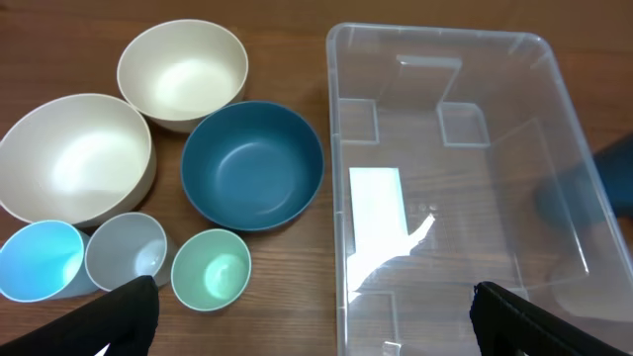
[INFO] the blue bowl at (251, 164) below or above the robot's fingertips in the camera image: above
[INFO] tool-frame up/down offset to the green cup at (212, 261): down by 0.19 m
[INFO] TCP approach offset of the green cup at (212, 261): 0.23 m
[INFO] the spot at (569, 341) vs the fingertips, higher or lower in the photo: lower
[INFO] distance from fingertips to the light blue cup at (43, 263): 0.40 m
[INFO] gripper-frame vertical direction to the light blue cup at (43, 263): down
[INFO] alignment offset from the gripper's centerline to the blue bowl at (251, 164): left by 0.09 m, down by 0.11 m
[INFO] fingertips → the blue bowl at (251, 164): 0.37 m
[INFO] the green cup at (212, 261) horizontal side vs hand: left
